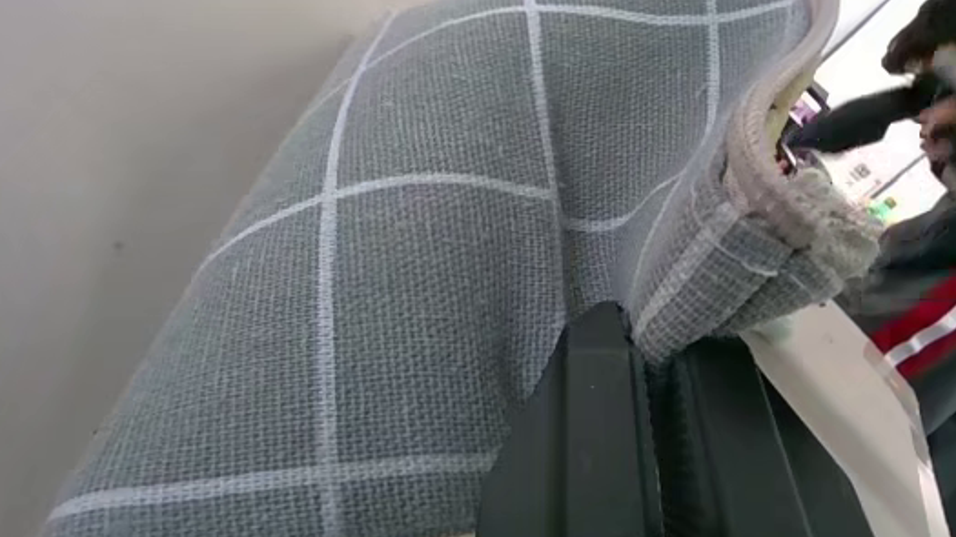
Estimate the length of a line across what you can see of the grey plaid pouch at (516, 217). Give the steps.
Real size ≈ 13.2 cm
Edge pixels: (44, 523), (838, 10)
Apparent size = sqrt((838 - 44)^2 + (523 - 10)^2) = 945 px
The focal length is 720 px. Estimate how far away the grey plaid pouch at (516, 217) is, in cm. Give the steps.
Distance = focal length * real size / apparent size = 720 * 13.2 / 945 = 10.1 cm
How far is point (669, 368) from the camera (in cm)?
7.5
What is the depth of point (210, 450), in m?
0.084
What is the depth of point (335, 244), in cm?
9.6
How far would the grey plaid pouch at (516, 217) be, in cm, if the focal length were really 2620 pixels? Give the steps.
Distance = focal length * real size / apparent size = 2620 * 13.2 / 945 = 36.6 cm
